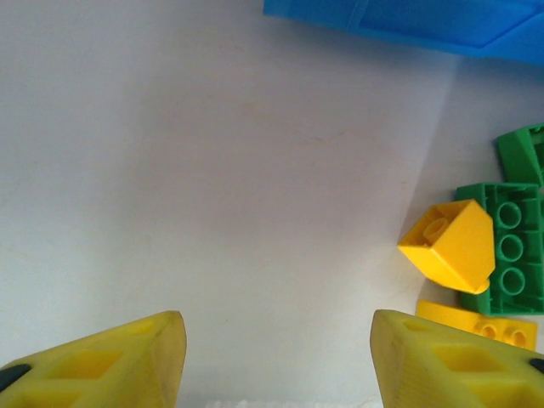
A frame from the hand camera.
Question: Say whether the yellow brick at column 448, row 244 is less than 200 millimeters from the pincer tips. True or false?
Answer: true

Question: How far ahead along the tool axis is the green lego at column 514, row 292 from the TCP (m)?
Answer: 0.056 meters

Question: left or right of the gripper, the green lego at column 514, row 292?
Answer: right

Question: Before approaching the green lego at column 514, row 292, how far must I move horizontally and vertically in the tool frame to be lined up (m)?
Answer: right by 0.114 meters; down by 0.035 meters

